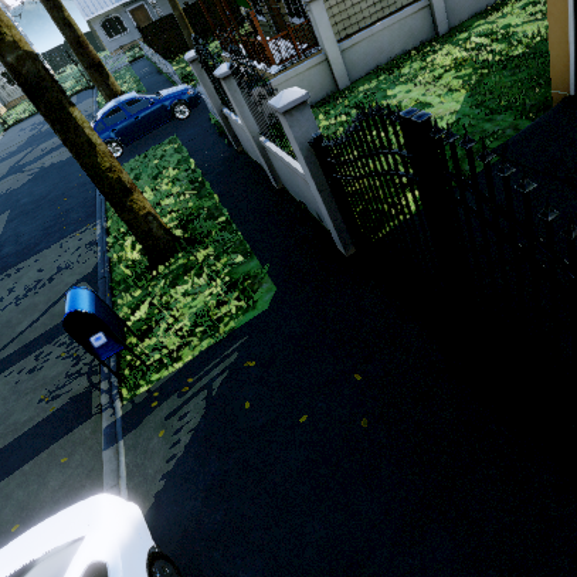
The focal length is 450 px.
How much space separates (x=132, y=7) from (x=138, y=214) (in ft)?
137

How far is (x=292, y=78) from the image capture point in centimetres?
1215

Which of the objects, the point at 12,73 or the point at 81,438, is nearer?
the point at 81,438

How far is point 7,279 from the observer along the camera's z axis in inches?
495

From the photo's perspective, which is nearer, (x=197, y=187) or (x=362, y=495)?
(x=362, y=495)

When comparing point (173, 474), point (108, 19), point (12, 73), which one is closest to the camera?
point (173, 474)

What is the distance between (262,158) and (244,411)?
5.56 m

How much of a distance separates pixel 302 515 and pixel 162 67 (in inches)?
1076

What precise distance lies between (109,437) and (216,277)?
3033mm

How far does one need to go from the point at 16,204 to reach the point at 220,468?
16370 millimetres

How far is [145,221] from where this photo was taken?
355 inches

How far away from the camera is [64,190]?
16.9 m

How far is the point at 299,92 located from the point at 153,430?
15.4ft

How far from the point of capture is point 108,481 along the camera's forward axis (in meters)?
5.97

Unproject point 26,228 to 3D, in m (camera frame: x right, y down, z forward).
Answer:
(-7.92, -1.82, 15.27)

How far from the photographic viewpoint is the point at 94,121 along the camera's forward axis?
17830 mm

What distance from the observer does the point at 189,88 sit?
17171 millimetres

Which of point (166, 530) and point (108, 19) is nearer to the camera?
point (166, 530)

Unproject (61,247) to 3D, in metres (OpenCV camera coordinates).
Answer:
(-5.80, -1.06, 12.81)

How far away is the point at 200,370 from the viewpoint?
6.60 metres

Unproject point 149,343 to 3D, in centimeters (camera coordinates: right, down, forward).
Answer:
(-215, 89, 762)

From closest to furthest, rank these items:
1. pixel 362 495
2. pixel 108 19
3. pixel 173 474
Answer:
pixel 362 495 → pixel 173 474 → pixel 108 19

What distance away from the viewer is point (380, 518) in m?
3.96
